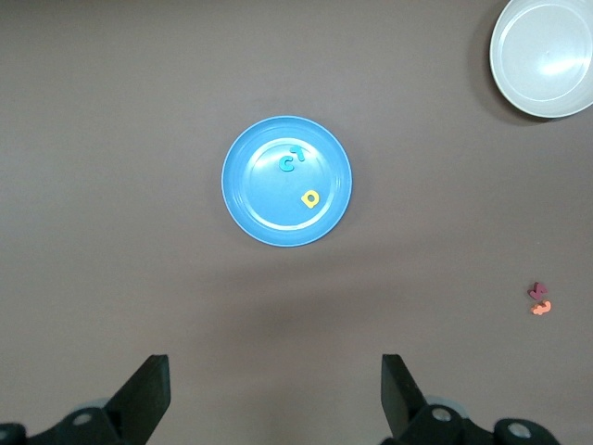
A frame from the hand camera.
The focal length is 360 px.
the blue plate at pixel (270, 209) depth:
56.6 centimetres
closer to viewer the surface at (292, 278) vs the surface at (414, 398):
the surface at (414, 398)
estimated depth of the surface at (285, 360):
60.5 centimetres
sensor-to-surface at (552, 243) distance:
58.3 centimetres
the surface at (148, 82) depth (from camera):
54.7 centimetres
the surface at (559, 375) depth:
61.2 centimetres
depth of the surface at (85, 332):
59.7 centimetres
